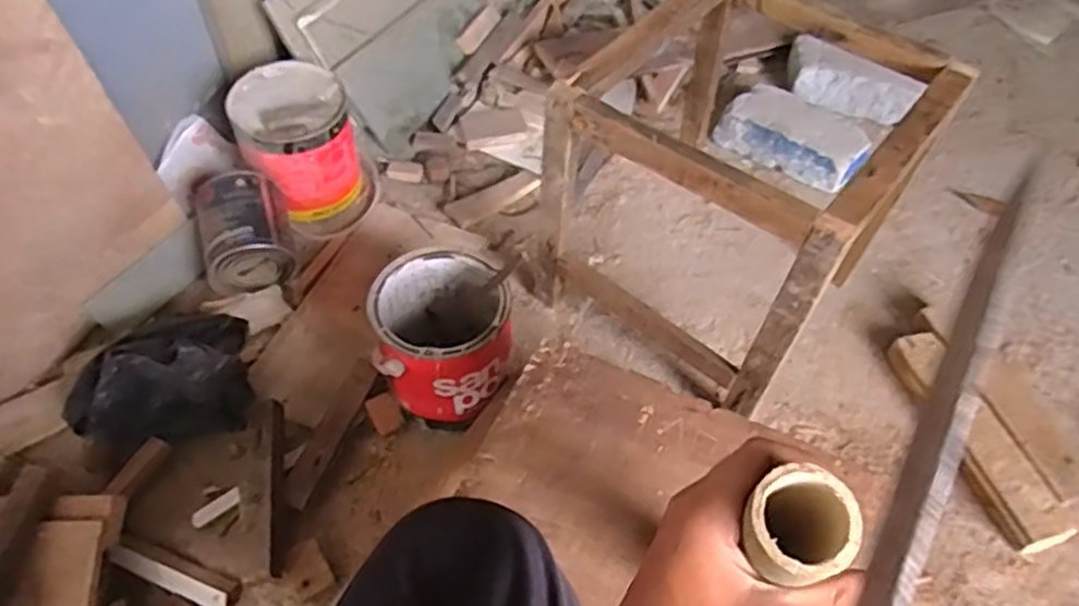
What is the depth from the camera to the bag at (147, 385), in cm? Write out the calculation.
Opposite edges: (62, 412), (246, 365)
Real size parallel to the image plane ≈ 21.0 cm
Apparent size = √((246 − 62)² + (412 − 365)²) = 190 px
Focal length ≈ 750 px
Depth = focal length × real size / apparent size = 750 × 21.0 / 190 = 82.9 cm
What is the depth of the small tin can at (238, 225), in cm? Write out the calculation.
Opposite edges: (231, 170), (256, 290)
Real size parallel to the image plane ≈ 15.8 cm
Apparent size = √((256 − 231)² + (290 − 170)²) = 123 px
Depth = focal length × real size / apparent size = 750 × 15.8 / 123 = 96.3 cm
